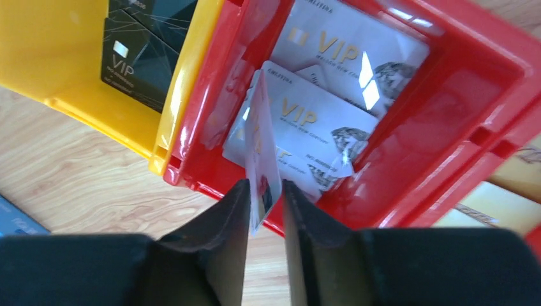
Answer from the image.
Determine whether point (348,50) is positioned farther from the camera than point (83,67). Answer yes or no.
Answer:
No
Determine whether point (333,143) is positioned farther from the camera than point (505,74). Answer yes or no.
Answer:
Yes
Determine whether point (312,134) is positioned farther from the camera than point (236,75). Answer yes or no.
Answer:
Yes
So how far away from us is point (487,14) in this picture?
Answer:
0.095 meters
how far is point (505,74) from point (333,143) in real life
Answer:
0.104 meters
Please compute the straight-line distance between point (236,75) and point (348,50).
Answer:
0.072 meters
